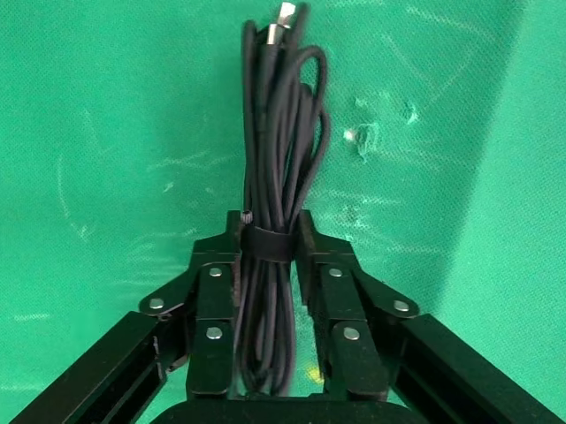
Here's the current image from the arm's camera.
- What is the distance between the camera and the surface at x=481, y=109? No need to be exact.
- 16 centimetres.
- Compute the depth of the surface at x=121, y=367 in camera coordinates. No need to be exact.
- 8 centimetres.
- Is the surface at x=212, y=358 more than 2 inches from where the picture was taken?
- Yes.
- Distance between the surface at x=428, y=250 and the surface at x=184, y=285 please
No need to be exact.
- 11 centimetres.
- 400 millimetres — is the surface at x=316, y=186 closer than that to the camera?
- Yes.
